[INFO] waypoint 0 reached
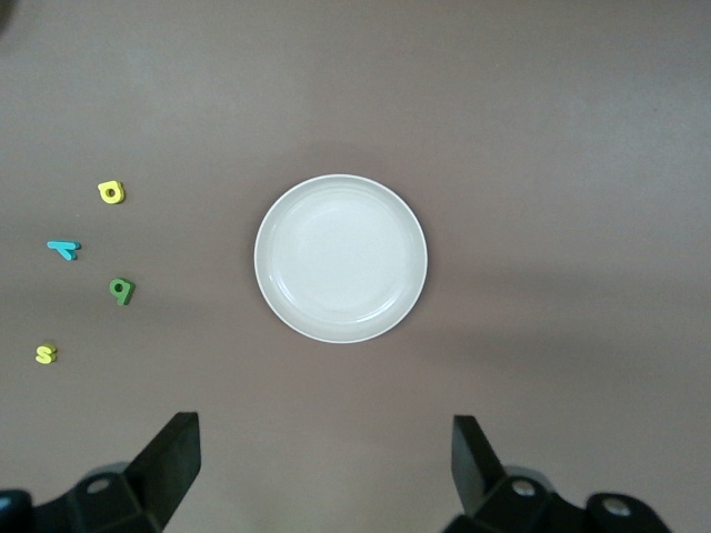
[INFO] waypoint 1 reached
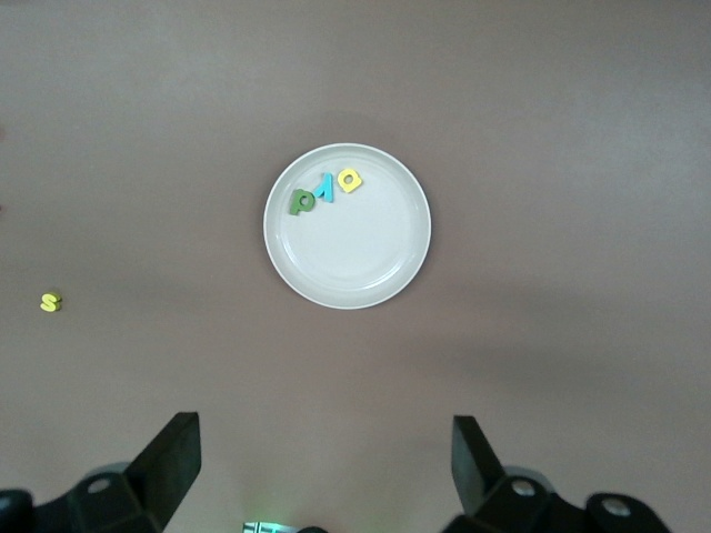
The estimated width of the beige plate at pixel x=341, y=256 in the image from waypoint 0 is eight inches.
